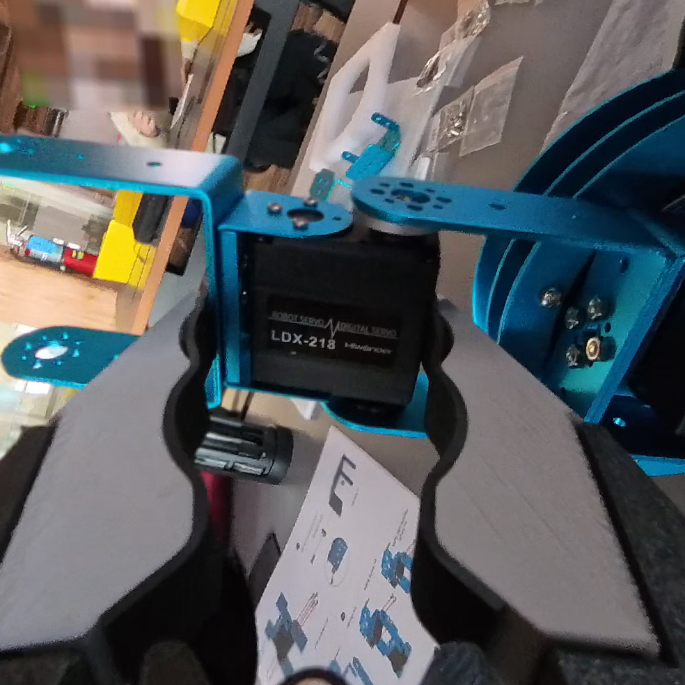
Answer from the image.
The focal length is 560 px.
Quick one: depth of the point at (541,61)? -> Looking through the camera, the point at (541,61) is about 35.7 centimetres away.
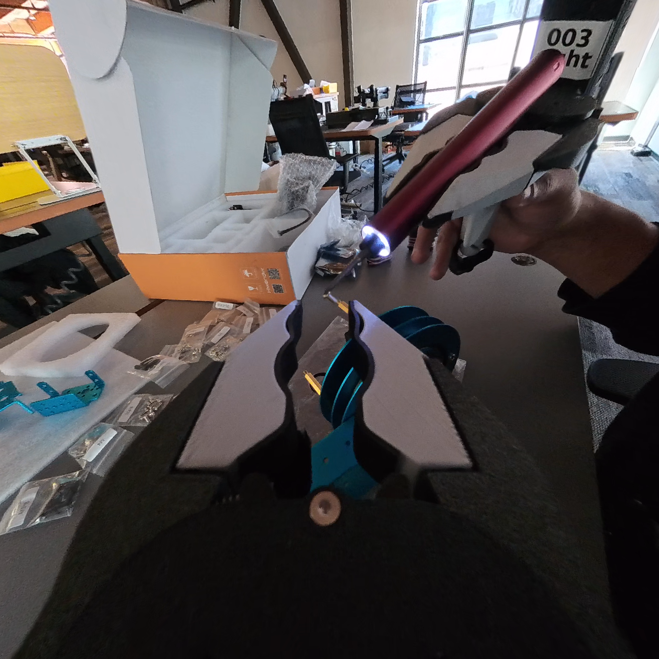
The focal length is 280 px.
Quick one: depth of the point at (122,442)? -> Looking through the camera, the point at (122,442) is about 26.9 centimetres away.
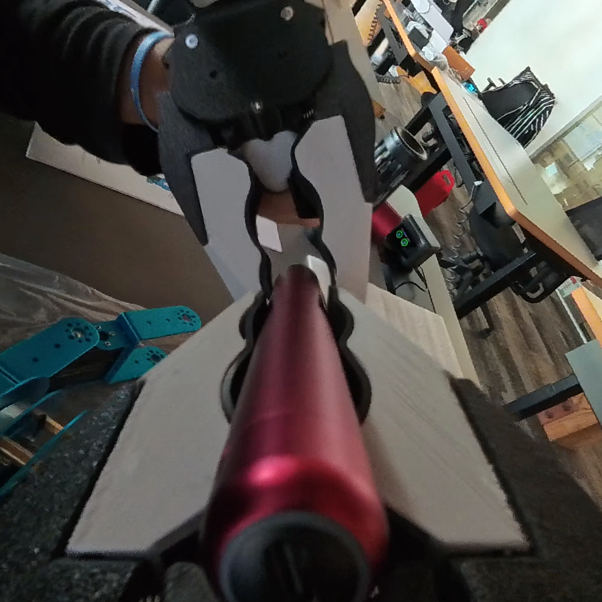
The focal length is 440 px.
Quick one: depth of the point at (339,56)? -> Looking through the camera, the point at (339,56) is about 20.2 centimetres away.
